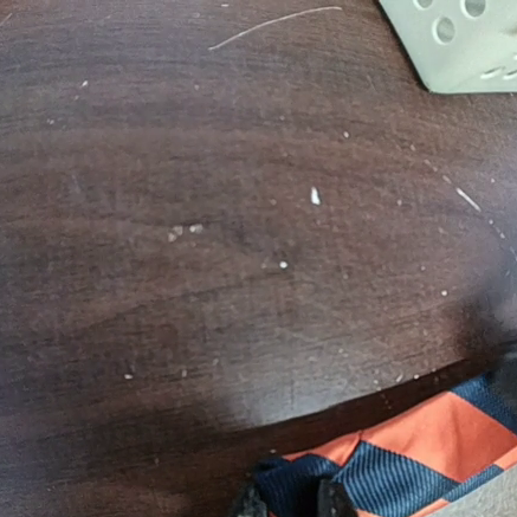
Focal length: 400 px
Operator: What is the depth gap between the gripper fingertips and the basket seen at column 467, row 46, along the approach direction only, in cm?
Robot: About 5.8 cm
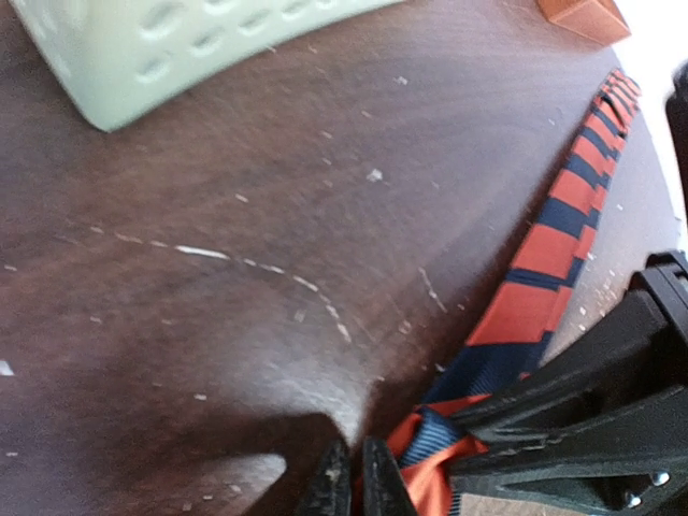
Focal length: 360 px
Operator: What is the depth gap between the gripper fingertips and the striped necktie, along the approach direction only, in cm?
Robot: About 4.1 cm
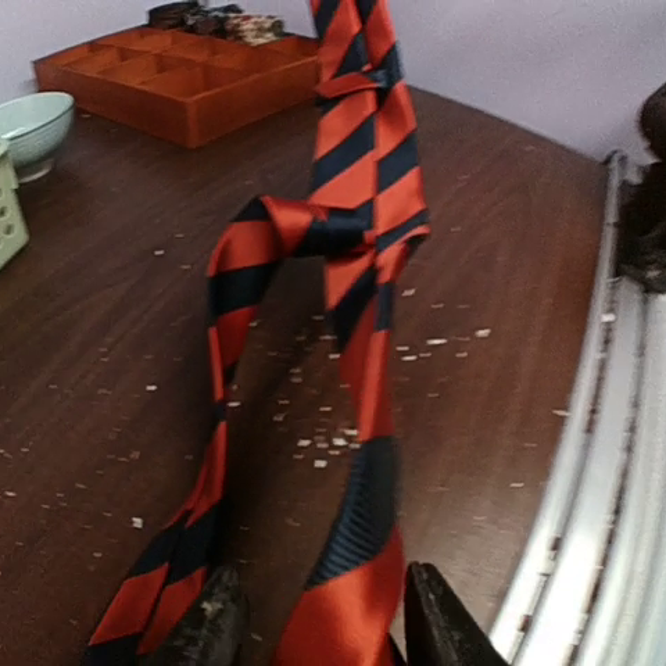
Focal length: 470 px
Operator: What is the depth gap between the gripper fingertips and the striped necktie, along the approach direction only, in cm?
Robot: About 16.9 cm
